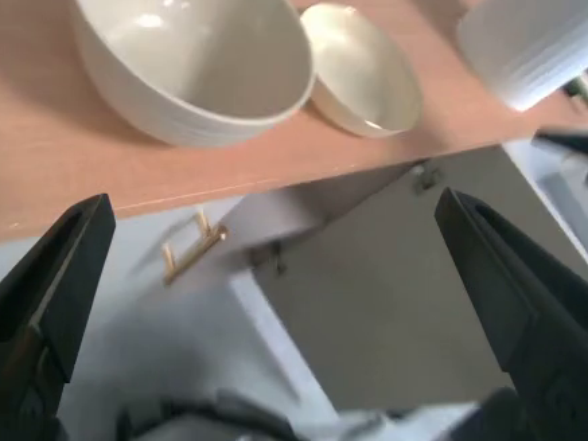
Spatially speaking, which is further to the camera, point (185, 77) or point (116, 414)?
point (116, 414)

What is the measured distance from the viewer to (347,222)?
0.651 meters

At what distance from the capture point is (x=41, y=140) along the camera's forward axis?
0.688 feet

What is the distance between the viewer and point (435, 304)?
0.606m

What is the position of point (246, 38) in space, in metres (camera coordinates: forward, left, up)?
(0.292, 0.032, 0.121)

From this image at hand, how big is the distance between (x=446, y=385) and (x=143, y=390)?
0.597 meters

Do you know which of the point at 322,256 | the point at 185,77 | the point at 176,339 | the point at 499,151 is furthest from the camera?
the point at 176,339

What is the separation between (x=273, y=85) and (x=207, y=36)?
0.066 m

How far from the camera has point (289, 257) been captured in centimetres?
75.5

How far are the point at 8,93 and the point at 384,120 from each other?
0.296 metres

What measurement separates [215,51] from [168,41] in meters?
0.032

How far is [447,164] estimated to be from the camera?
0.531 m

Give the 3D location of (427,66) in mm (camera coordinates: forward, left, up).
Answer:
(498, -143, 167)

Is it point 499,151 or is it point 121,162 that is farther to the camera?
point 499,151

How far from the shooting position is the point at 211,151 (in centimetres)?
27.2

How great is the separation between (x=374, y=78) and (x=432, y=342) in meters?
0.385

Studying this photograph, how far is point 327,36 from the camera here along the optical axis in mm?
408

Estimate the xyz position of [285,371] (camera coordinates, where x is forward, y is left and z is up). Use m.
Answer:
(1.135, 0.023, -0.391)

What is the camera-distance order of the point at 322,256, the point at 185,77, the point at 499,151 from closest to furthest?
the point at 185,77, the point at 499,151, the point at 322,256

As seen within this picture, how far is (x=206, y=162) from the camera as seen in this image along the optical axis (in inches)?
10.49

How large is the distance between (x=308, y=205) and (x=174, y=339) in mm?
498

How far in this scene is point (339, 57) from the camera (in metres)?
0.408
